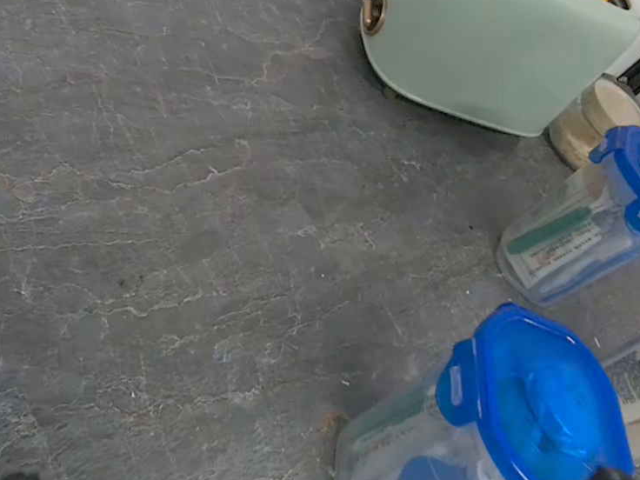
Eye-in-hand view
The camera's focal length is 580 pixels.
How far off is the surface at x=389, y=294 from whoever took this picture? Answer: 44.9cm.
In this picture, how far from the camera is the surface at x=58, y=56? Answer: 40.0cm.
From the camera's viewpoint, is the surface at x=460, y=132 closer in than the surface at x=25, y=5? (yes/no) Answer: No.
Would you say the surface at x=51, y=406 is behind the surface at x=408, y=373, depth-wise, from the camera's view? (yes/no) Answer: No.
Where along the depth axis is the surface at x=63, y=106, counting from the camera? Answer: 38.5cm.
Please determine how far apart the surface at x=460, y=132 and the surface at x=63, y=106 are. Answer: 38.4cm.
